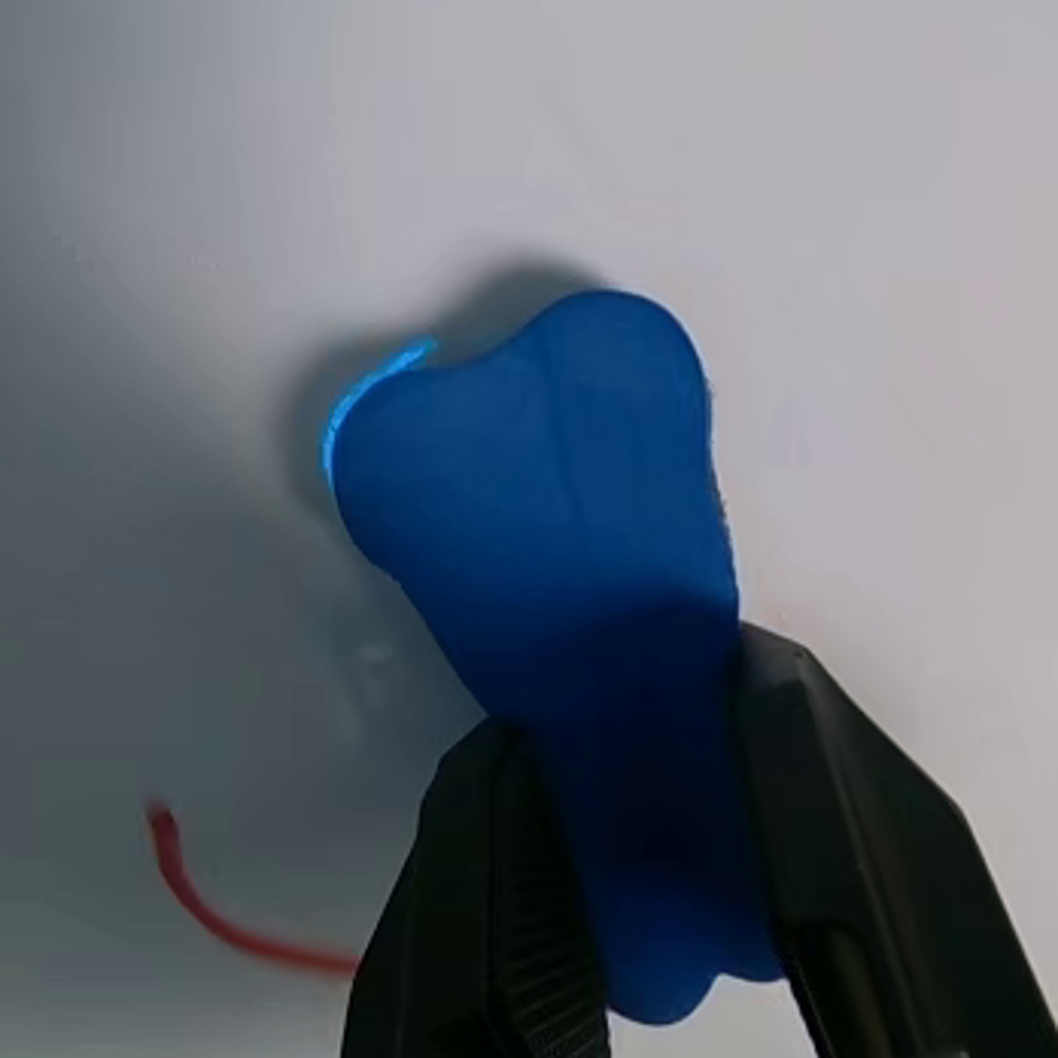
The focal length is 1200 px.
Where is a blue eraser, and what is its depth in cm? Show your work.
Position in the image: (530, 484)
Edge pixels: (491, 350), (702, 995)
Size in pixels = sqrt((702 - 491)**2 + (995 - 350)**2) = 679 px
Physical size ~ 7.8 cm
Depth = focal length * physical size / size in pixels = 1200 * 7.8 / 679 = 13.8 cm
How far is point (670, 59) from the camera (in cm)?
14.0
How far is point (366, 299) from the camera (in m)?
0.148
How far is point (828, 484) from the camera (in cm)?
15.4
